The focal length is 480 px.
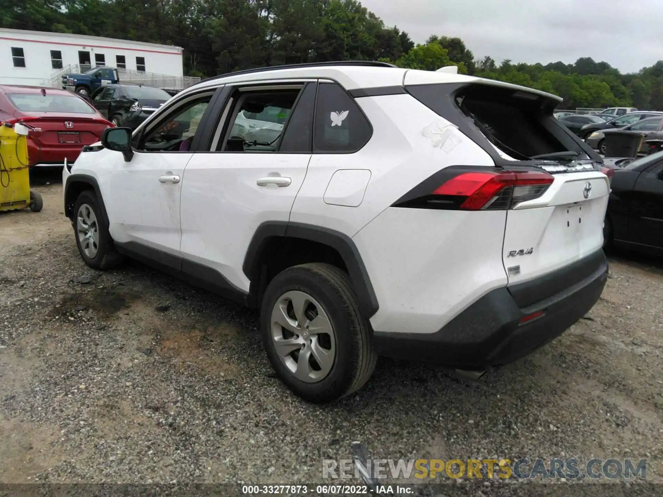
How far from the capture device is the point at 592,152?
292 centimetres

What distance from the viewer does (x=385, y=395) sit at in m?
2.81

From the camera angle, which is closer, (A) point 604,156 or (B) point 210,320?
(B) point 210,320

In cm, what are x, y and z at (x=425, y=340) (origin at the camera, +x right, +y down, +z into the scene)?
(42, 41, 215)

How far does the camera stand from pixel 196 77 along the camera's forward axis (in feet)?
160

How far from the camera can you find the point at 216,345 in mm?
3326

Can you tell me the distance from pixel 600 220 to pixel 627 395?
1.09 m

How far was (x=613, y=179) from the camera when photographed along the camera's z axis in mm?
5270

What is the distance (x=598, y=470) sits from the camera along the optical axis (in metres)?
2.29

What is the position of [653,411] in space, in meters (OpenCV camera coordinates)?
(1.85, 0.94, 2.74)

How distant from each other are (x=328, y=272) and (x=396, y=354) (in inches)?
21.1

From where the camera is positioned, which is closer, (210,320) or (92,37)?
(210,320)

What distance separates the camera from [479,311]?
2002 millimetres

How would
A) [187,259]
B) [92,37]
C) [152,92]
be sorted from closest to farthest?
[187,259], [152,92], [92,37]

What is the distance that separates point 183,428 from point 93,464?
0.43 metres

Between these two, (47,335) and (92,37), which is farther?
(92,37)

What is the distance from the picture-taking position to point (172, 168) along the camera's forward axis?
11.1 feet

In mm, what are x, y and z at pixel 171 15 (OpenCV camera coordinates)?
(-20802, -30297, 61938)

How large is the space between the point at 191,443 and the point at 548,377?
2196 mm

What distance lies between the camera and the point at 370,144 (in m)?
2.32

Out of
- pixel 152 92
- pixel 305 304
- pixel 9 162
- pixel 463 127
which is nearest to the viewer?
pixel 463 127

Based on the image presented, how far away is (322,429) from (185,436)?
70 cm

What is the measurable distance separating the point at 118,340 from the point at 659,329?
4124 mm
